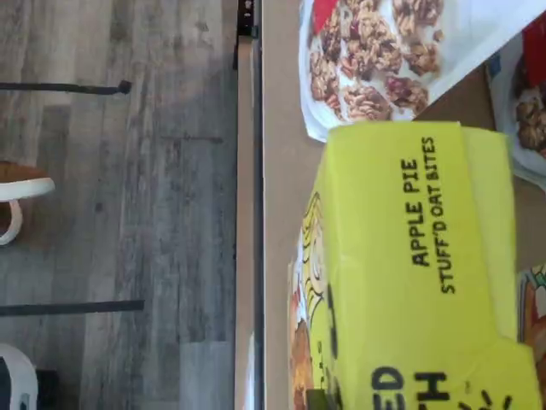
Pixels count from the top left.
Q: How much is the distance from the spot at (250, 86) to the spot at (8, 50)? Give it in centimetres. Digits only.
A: 53
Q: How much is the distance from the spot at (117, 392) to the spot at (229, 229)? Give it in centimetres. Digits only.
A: 36
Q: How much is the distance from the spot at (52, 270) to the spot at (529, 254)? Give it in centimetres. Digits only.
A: 88
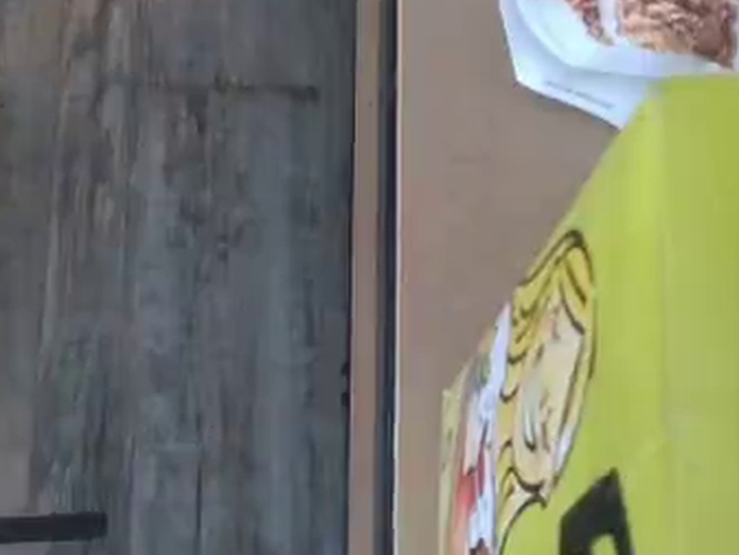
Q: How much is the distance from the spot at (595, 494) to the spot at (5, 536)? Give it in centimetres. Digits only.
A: 89
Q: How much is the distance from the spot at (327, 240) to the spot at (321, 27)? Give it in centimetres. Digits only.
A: 19
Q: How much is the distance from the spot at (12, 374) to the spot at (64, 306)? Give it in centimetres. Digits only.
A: 6
